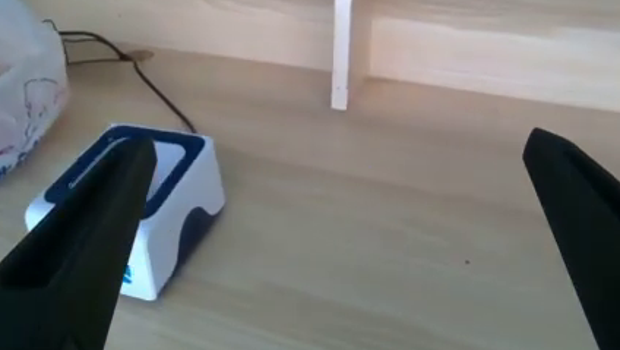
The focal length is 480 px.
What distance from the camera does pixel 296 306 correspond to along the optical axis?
1.069 feet

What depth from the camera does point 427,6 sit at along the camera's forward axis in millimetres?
542

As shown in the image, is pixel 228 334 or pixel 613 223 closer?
pixel 613 223

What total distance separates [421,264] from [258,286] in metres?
0.120

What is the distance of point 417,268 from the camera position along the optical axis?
35.3 cm

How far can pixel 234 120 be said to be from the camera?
1.762 feet

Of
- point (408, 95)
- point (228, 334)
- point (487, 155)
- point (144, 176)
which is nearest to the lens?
point (144, 176)

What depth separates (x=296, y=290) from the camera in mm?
338

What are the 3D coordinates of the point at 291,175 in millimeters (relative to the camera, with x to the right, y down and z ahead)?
(-17, 0, 451)

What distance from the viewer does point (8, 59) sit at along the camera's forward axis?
49.7 cm

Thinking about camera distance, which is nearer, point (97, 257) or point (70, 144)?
point (97, 257)

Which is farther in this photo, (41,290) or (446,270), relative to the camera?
(446,270)

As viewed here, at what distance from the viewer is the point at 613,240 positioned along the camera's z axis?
8.9cm

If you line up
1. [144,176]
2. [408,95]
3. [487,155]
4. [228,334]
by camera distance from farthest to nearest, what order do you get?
[408,95]
[487,155]
[228,334]
[144,176]

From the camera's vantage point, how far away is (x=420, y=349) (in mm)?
299

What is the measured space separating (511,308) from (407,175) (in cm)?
15.9

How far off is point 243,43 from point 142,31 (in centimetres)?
17.4

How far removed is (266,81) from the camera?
0.618 m

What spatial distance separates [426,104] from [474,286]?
271mm

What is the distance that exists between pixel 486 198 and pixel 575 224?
1.091ft

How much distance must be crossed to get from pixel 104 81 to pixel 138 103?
0.092 meters

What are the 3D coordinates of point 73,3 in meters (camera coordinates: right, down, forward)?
(-0.368, -0.267, 0.746)

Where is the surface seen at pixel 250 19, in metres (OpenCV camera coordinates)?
(-0.079, -0.208, 0.642)
